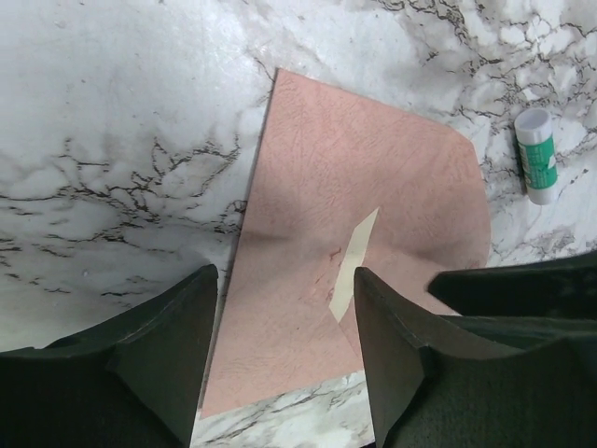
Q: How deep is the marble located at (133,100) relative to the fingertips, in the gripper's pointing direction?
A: 0.020 m
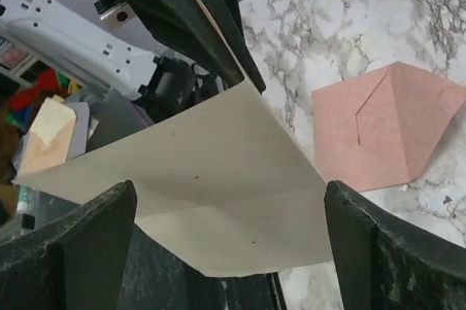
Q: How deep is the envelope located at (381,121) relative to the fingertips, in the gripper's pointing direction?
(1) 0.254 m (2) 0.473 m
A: (1) 0.254 m
